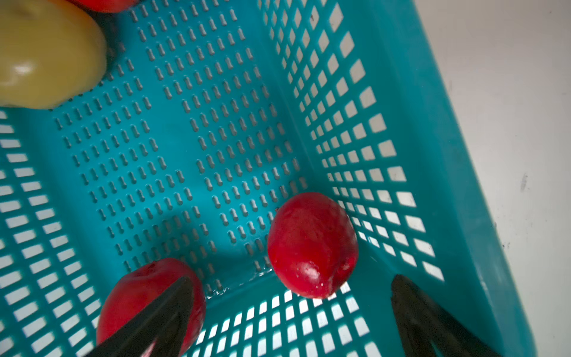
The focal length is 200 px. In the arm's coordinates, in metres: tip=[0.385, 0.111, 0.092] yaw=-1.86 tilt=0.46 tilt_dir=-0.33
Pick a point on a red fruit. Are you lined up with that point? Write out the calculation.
Red fruit: pixel (312, 239)
Where the gripper would land: (289, 266)
Offset right in the image ≈ 0.013 m
Offset up in the image ≈ 0.014 m
Image right, in the arm's axes = (cos(yaw), sin(yaw)) = (cos(-1.86), sin(-1.86)) = (-0.285, -0.958)
Image up, in the arm's axes = (-sin(yaw), cos(yaw)) = (0.958, -0.285)
Move = offset right · image right + offset up · image up = 0.013 · (-0.285, -0.958) + 0.014 · (0.958, -0.285) = (0.010, -0.016) m
New position = tip + move = (0.385, 0.111) + (0.010, -0.016) = (0.395, 0.095) m
Distance to move = √(0.010² + (-0.016)²) = 0.019 m
Lined up (within 0.02 m)? 0.019 < 0.02, so yes
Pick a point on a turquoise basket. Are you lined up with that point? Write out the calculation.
Turquoise basket: pixel (250, 103)
Where the gripper would land: (289, 266)
Offset right in the image ≈ -0.031 m
Offset up in the image ≈ 0.104 m
Image right, in the arm's axes = (cos(yaw), sin(yaw)) = (cos(-1.86), sin(-1.86)) = (-0.285, -0.958)
Image up, in the arm's axes = (-sin(yaw), cos(yaw)) = (0.958, -0.285)
Move = offset right · image right + offset up · image up = -0.031 · (-0.285, -0.958) + 0.104 · (0.958, -0.285) = (0.108, 0.000) m
New position = tip + move = (0.385, 0.111) + (0.108, 0.000) = (0.493, 0.111) m
Distance to move = √(0.108² + 0.000²) = 0.108 m
Lined up (within 0.02 m)? 0.108 ≥ 0.02, so no
